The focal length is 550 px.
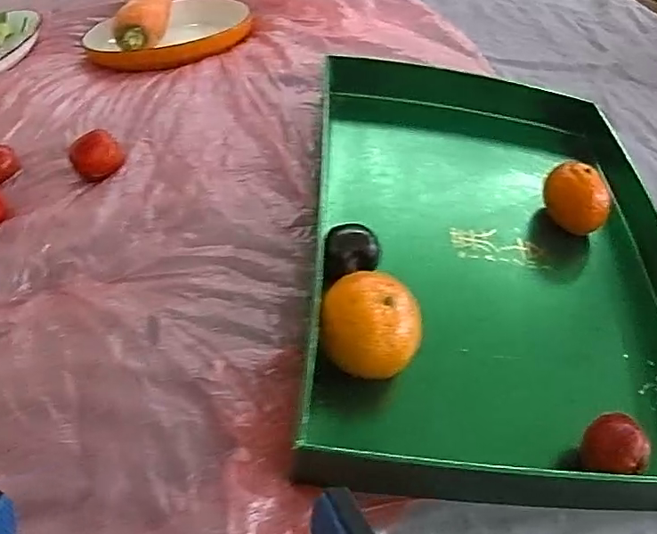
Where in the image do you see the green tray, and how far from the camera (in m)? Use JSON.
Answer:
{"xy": [490, 335], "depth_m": 0.259}

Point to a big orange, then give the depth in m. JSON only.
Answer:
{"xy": [371, 324], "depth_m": 0.214}

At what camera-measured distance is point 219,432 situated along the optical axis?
20.9 cm

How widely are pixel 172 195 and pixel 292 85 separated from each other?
14.8cm

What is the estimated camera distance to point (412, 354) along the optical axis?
0.224m

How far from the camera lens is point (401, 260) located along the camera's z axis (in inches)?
11.27

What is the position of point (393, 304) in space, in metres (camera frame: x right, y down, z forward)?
(0.026, 0.014, 0.219)

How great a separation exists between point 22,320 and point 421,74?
12.36 inches

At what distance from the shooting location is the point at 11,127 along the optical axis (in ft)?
1.238

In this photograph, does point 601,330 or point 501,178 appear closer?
point 601,330

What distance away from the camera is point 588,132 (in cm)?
39.6

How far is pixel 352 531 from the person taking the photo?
3.75 inches

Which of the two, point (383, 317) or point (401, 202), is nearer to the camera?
point (383, 317)

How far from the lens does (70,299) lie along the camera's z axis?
250mm

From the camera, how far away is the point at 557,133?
1.308 feet

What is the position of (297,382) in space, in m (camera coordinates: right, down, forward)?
(-0.013, 0.048, 0.230)

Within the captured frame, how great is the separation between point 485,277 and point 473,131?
143 millimetres

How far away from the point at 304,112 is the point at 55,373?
242 millimetres

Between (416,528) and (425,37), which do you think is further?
(425,37)
